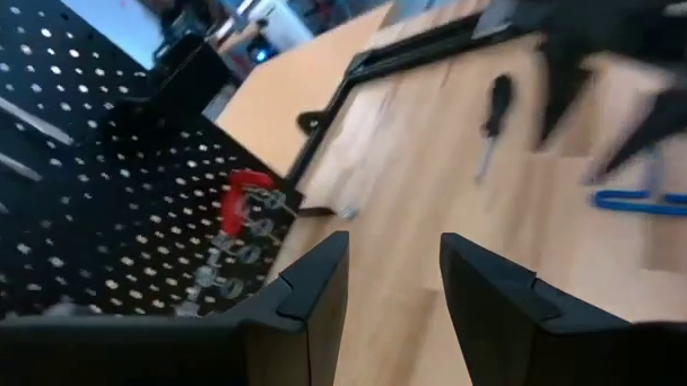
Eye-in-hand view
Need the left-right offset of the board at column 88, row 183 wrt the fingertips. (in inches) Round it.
For the board at column 88, row 183: 11in to the left.
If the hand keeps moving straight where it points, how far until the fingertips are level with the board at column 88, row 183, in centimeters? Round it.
Around 24cm forward.
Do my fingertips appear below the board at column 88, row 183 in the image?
Yes.
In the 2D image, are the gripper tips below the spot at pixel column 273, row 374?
No.
